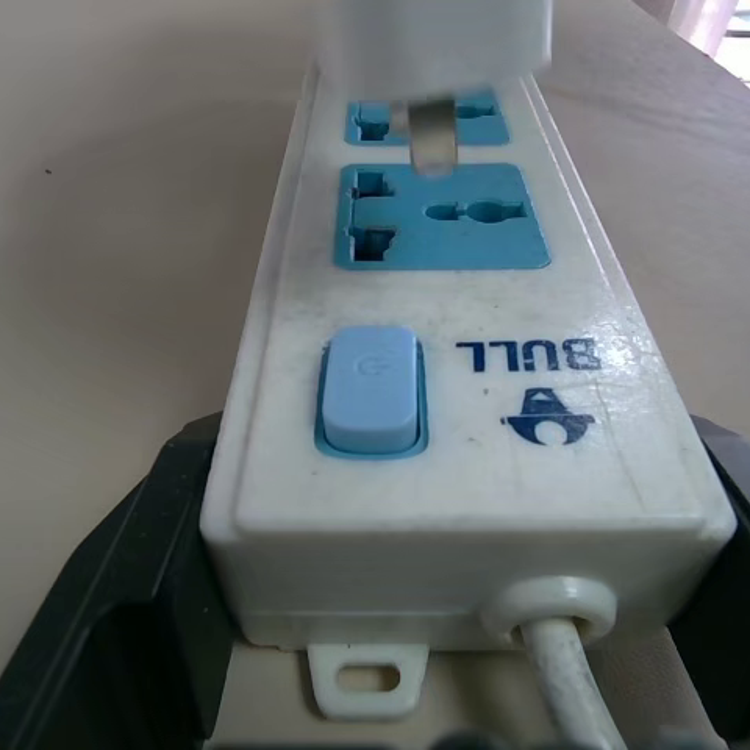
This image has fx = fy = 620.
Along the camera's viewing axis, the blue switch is 0.075 metres out.
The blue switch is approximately 0.011 metres in width.
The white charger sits 0.063 metres from the camera.
